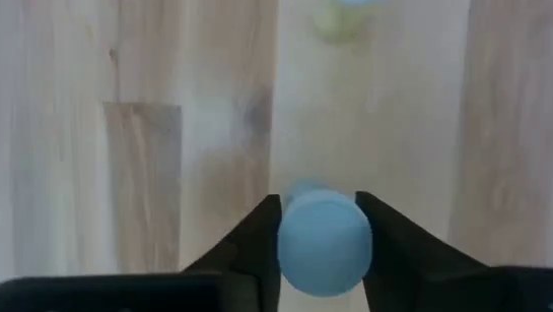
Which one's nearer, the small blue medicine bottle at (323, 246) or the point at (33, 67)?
the small blue medicine bottle at (323, 246)
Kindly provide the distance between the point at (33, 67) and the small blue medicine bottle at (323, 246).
about 16.8 cm
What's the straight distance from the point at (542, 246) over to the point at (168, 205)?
about 17.9 cm
